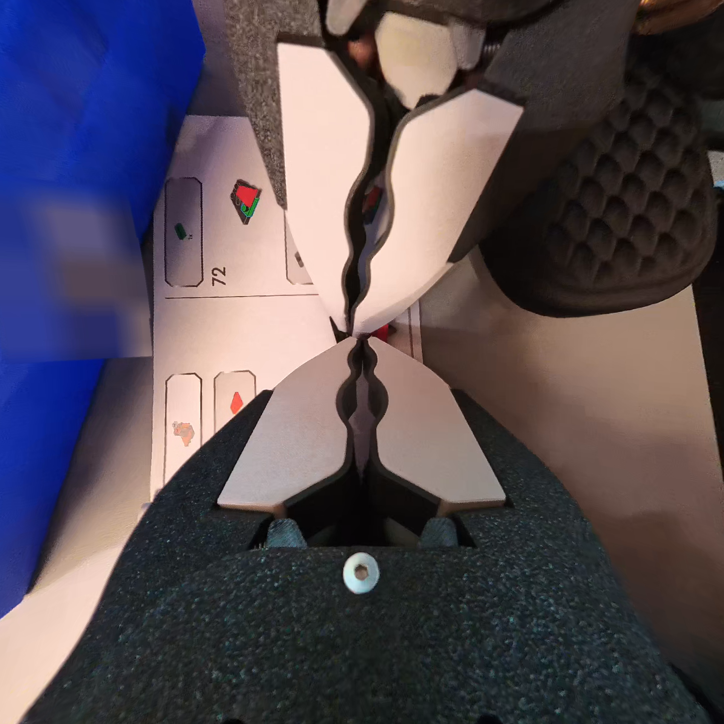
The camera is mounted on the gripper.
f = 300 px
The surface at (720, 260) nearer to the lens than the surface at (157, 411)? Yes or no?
No
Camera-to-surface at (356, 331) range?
Approximately 13.5 cm
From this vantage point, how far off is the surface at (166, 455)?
Approximately 13.7 cm
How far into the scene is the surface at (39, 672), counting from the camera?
Approximately 12.5 cm
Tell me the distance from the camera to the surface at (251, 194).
Approximately 15.1 cm
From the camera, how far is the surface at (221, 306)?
Approximately 14.5 cm
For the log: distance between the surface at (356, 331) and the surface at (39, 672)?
Approximately 19.2 cm
